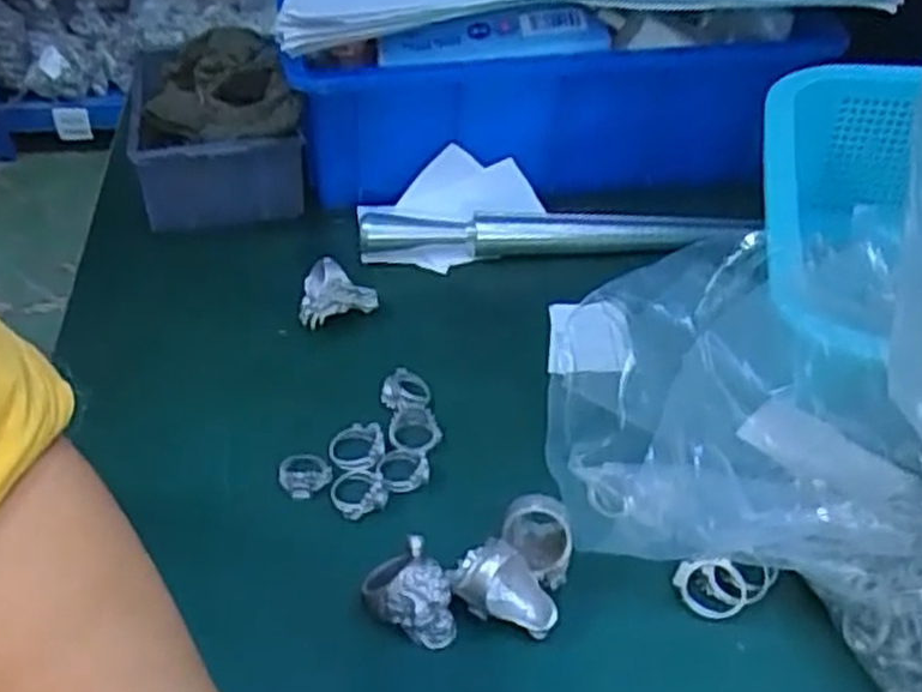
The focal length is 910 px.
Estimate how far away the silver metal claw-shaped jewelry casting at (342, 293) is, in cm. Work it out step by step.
Opposite edges: (300, 300), (378, 300)
Actual size ~ 3.8 cm
Apparent size = 378 - 300 = 78 px
Distance from the camera = focal length * actual size / apparent size = 910 * 3.8 / 78 = 44.3 cm
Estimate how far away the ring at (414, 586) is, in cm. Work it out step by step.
Opposite edges: (381, 563), (453, 641)
Actual size ~ 3.7 cm
Apparent size = sqrt((453 - 381)**2 + (641 - 563)**2) = 106 px
Distance from the camera = focal length * actual size / apparent size = 910 * 3.7 / 106 = 31.8 cm
